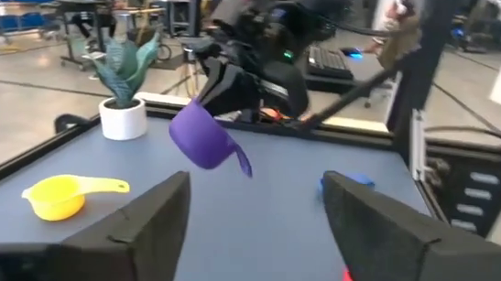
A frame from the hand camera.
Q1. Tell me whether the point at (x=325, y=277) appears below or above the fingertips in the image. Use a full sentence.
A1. In the image, the point at (x=325, y=277) is below the fingertips.

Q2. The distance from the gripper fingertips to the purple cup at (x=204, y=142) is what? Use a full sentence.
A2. The purple cup at (x=204, y=142) is located 0.181 meters from the end effector's fingertips.

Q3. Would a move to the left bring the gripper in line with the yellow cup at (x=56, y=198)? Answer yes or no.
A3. yes

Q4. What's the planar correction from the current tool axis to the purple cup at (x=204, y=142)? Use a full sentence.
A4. Aligning the claw with the purple cup at (x=204, y=142) in the gripper frame takes 0.036 meters left and 0.052 meters down.

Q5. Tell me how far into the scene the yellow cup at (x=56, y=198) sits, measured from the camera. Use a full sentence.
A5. The yellow cup at (x=56, y=198) is at a depth of 0.445 meters.

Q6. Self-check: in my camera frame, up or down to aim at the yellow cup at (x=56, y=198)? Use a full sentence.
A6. The gripper, to aim squarely at the yellow cup at (x=56, y=198), must move in the image down.

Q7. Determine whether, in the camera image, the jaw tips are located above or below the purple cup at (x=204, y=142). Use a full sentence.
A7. In the camera image, the jaw tips are below the purple cup at (x=204, y=142).

